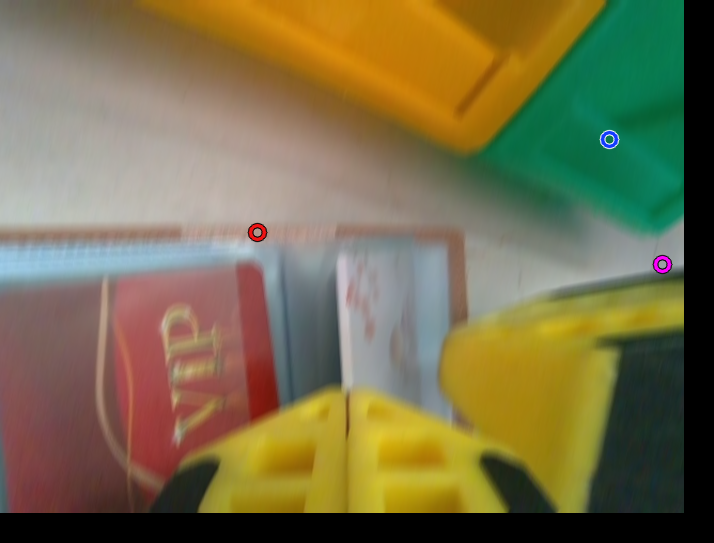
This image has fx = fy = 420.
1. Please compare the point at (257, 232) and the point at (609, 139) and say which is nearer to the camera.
The point at (257, 232).
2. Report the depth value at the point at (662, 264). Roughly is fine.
26 centimeters.
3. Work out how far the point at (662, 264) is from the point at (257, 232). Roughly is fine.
27 centimeters.
